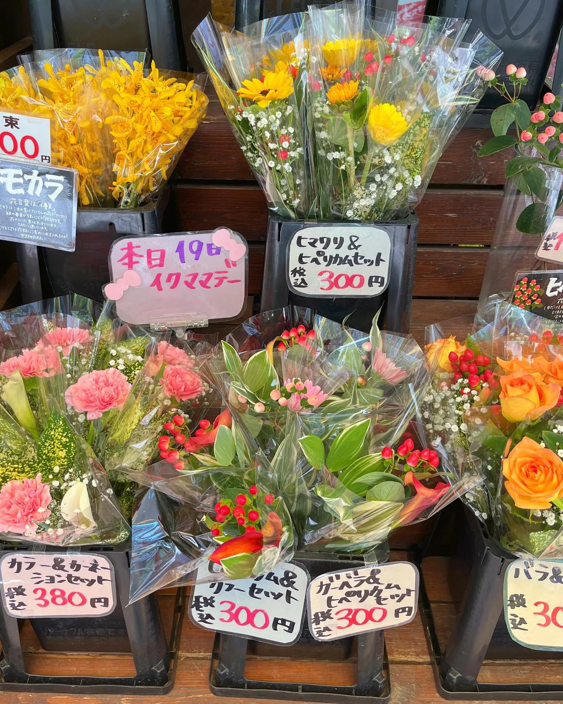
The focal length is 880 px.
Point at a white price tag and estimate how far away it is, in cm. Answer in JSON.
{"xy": [253, 604], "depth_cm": 88.0}
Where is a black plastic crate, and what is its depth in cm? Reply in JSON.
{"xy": [345, 306], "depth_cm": 107.8}
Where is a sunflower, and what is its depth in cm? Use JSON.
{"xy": [267, 88], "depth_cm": 94.7}
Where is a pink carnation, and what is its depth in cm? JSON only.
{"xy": [98, 393], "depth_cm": 87.0}
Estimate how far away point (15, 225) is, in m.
1.026
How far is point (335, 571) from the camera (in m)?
0.862
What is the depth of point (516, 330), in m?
0.953
